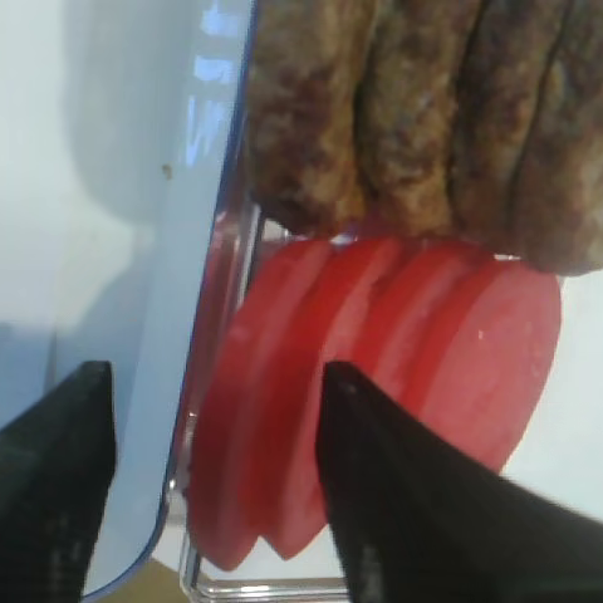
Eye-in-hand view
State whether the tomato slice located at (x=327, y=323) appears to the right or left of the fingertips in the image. right
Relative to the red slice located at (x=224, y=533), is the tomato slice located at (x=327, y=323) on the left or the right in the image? right
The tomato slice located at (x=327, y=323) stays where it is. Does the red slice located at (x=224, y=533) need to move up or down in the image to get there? up
